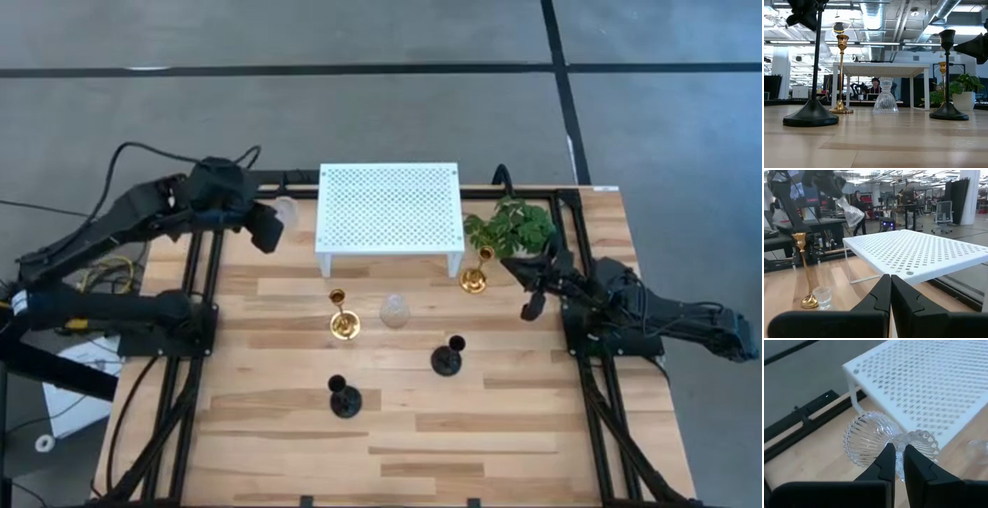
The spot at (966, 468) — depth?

0.380 m

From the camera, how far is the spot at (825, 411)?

0.419 m

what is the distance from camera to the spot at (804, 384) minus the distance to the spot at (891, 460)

1.399 m

